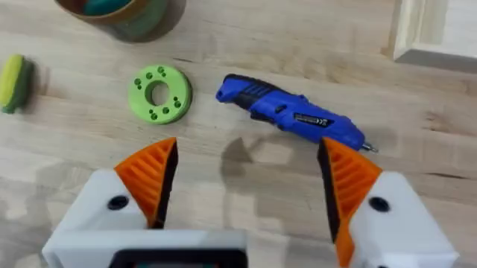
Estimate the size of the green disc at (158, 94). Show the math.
Actual size: about 9.1 cm
Edges: (128, 94), (191, 94)
Apparent size = 191 - 128 = 63 px
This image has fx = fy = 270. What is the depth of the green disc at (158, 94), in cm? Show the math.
Distance from the camera = focal length * actual size / apparent size = 270 * 9.1 / 63 = 39.0 cm
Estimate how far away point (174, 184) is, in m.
0.40
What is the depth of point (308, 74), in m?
0.40
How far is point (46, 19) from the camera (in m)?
0.44
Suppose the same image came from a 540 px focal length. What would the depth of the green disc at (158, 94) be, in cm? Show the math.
Distance from the camera = focal length * actual size / apparent size = 540 * 9.1 / 63 = 78.0 cm
